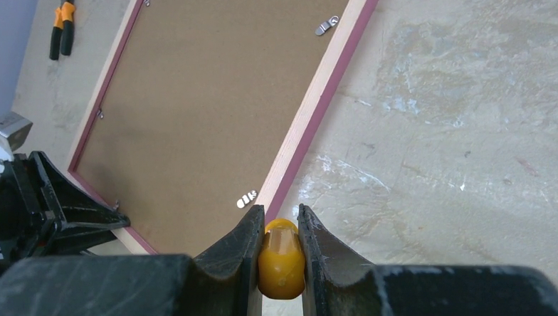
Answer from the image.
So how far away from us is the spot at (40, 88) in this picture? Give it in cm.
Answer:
Its depth is about 57.1 centimetres.
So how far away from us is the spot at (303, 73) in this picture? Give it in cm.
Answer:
Its depth is about 28.6 centimetres.
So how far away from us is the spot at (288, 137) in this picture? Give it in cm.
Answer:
Its depth is about 27.7 centimetres.
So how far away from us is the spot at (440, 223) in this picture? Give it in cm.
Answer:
Its depth is about 22.1 centimetres.
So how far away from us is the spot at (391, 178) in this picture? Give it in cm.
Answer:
Its depth is about 24.2 centimetres.
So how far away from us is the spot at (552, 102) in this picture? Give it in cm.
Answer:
Its depth is about 19.8 centimetres.
